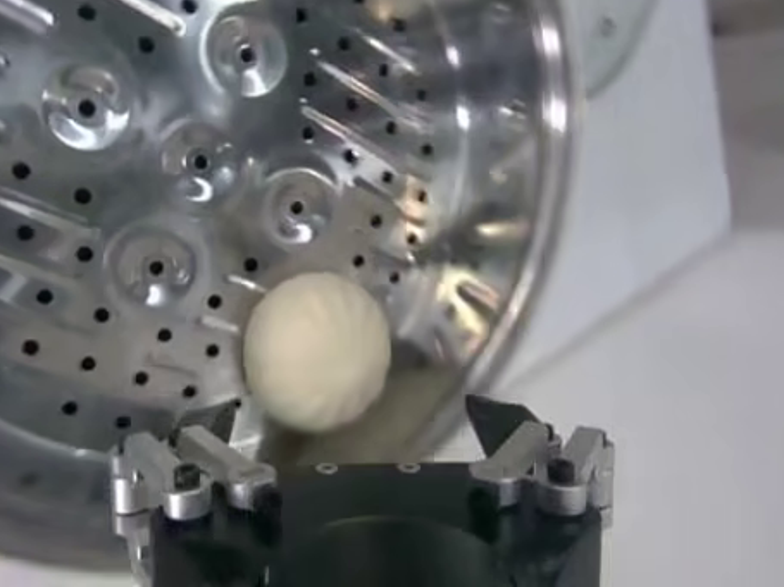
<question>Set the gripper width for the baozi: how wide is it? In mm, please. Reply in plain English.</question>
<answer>The baozi: about 69 mm.</answer>
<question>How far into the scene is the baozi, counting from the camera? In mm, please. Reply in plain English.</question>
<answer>Estimated at 260 mm.</answer>
